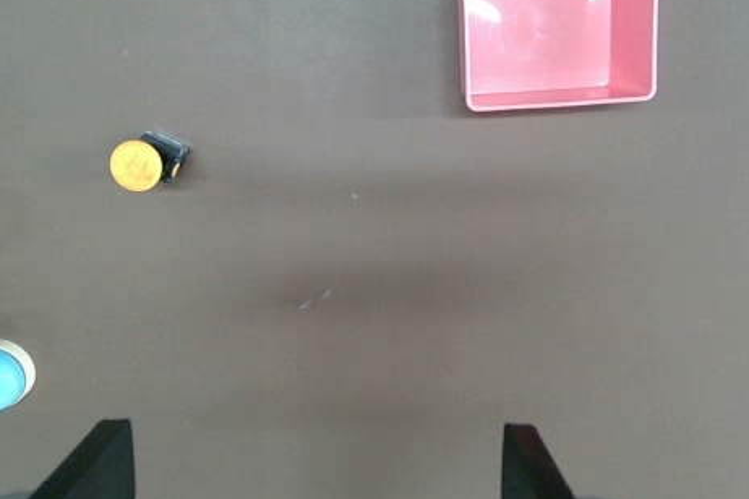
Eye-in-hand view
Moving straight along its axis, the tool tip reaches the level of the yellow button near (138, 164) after 0.32 metres.
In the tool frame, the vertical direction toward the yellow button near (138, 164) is up.
